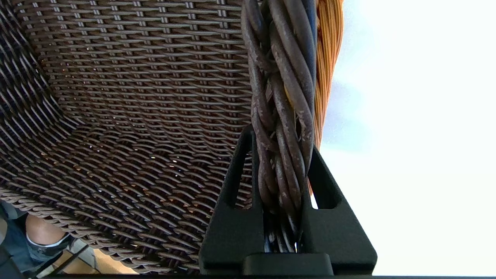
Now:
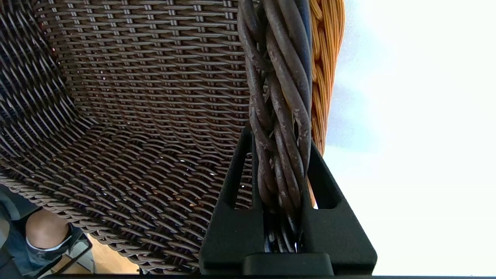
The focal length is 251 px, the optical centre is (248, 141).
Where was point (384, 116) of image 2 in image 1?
[380, 114]
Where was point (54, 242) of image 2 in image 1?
[54, 238]
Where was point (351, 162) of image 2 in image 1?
[347, 160]
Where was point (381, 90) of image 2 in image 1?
[377, 86]
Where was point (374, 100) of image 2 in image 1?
[370, 97]
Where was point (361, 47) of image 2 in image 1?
[356, 43]
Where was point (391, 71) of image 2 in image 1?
[387, 67]
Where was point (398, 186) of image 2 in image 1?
[394, 183]
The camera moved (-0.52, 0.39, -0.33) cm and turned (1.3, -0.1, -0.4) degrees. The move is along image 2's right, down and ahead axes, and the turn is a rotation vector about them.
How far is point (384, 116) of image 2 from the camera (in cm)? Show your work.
Same point in image 1: (380, 114)
Lens distortion: small
With the camera's turn undone = (380, 114) rotated by (-1.3, 0.1, 0.4) degrees = (380, 121)
Shift in y = 121 − 116 = 5 px, too small to triangulate
Depth ≈ 24.5 cm
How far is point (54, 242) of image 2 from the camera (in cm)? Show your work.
Same point in image 1: (54, 238)
Lens distortion: small
With the camera's turn undone = (54, 238) rotated by (-1.3, 0.1, 0.4) degrees = (52, 243)
Shift in x = 52 − 54 = -2 px, too small to triangulate
Depth ≈ 132.1 cm
